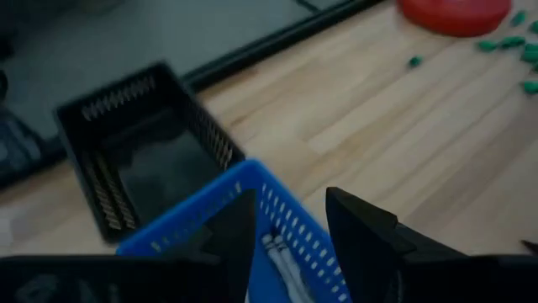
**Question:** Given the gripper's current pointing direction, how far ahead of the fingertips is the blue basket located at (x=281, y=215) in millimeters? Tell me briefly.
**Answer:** The blue basket: 82 mm.

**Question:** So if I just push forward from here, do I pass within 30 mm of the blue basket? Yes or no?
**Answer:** No.

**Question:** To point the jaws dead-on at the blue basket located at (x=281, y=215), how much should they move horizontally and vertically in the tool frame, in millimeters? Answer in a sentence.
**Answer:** The gripper should go 2 mm left and 58 mm down.

